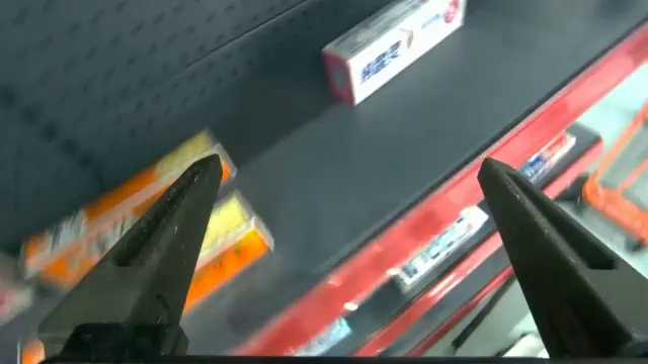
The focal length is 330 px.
> Estimate the real-world distance between point (x=286, y=105) and point (x=200, y=168). In mm, please.
274
> how far away is point (x=320, y=169) from the camera in this shot
In mm, please.
326
> What's the z-distance of point (x=200, y=168) from the camera? In mm, please.
117
> Point (x=341, y=221) is how far from the camera? In mm, please.
294
> Determine whether point (x=286, y=202) is positioned at a distance of less than 500 millimeters from the camera. Answer yes or no.
yes
> does point (x=277, y=71) sit closer to the lens than point (x=356, y=85) does
Answer yes or no.
no
